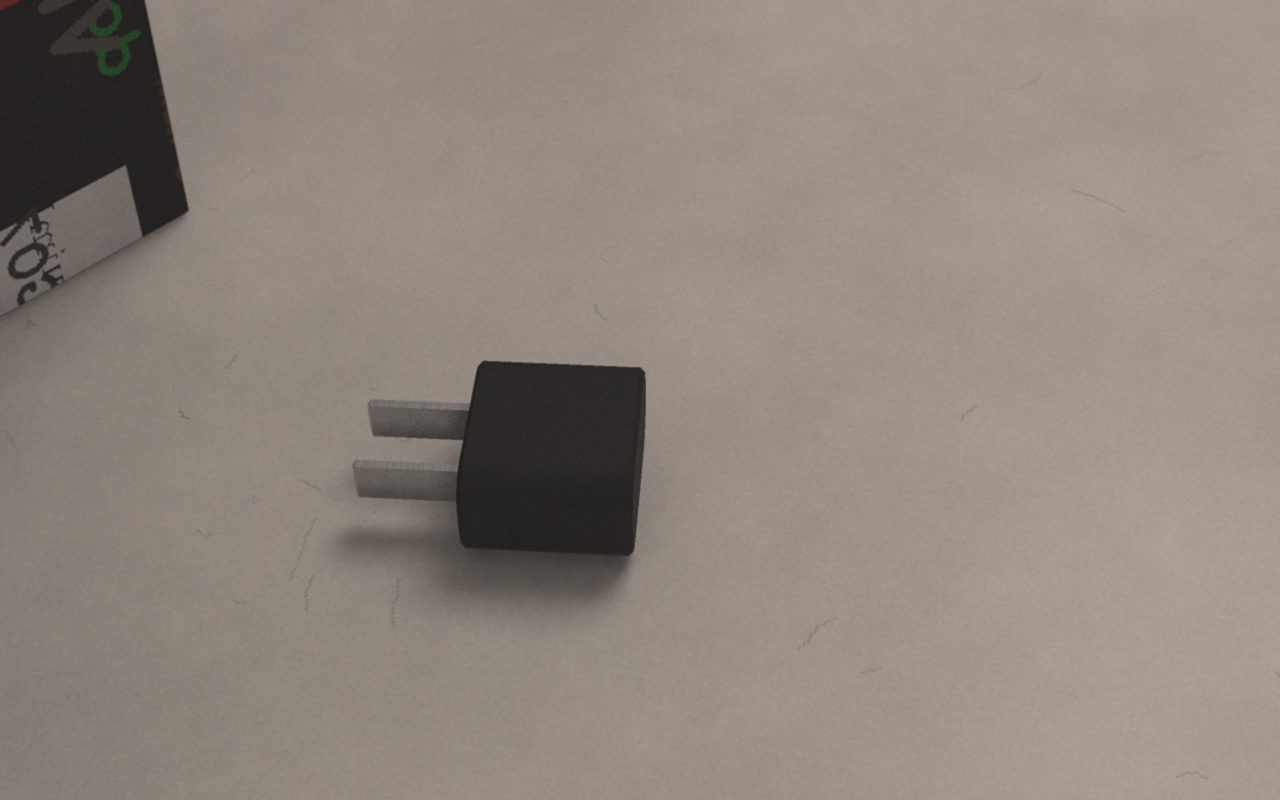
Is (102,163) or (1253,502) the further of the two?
(102,163)

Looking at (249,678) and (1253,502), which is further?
(1253,502)

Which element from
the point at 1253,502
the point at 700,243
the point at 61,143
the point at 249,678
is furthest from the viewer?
the point at 700,243

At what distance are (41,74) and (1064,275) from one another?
0.557ft

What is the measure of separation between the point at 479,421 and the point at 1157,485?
0.335ft

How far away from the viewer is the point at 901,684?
10.21 inches

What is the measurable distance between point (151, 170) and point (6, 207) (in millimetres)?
28

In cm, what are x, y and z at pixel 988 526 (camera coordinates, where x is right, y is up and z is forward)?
(5.1, -1.9, 28.1)

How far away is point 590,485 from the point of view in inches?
10.47

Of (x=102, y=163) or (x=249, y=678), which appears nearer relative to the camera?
(x=249, y=678)

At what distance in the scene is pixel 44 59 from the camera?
0.296m

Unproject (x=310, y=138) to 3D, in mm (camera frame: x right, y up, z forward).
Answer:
(-61, 48, 352)

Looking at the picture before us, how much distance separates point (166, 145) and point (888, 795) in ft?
0.544

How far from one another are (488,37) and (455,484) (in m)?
0.131

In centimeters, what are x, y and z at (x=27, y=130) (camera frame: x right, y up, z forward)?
(-9.7, 4.3, 30.1)

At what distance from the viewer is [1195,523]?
11.06 inches

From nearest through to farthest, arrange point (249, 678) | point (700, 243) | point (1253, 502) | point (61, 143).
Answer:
point (249, 678) → point (1253, 502) → point (61, 143) → point (700, 243)

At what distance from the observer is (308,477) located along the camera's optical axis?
0.288 meters

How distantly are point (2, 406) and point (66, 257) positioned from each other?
0.104ft

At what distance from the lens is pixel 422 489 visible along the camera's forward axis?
27.6cm

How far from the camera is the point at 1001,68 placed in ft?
1.206

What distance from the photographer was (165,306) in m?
0.317

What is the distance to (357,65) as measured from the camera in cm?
36.9
